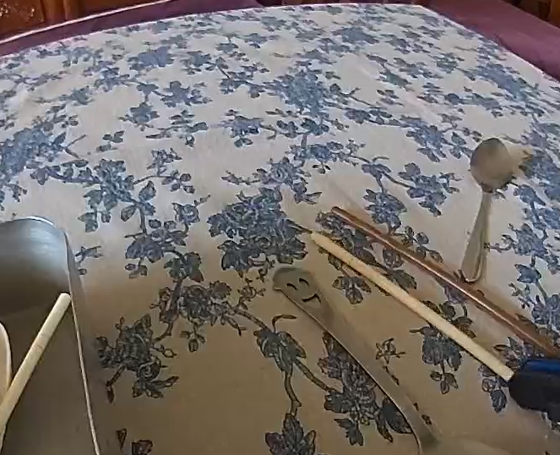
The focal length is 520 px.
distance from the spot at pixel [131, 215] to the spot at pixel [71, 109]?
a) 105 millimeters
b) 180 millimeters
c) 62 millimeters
b
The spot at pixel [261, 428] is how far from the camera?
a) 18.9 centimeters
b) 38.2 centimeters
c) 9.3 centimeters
a
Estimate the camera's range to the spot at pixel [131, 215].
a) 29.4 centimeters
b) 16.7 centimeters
a
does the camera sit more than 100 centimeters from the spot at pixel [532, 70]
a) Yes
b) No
b
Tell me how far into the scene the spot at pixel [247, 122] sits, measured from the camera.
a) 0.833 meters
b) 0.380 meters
b
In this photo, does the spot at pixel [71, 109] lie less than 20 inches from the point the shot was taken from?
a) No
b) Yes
b
